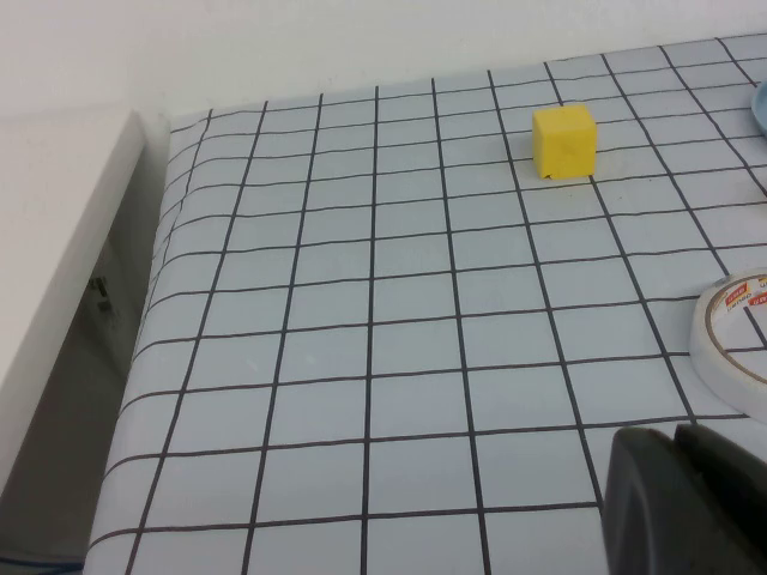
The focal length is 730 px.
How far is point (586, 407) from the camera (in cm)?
33.3
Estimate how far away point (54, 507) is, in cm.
53.5
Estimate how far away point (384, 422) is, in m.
0.340
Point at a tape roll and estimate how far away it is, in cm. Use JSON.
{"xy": [734, 340], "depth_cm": 35.2}
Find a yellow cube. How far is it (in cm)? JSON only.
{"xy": [565, 141], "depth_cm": 47.0}
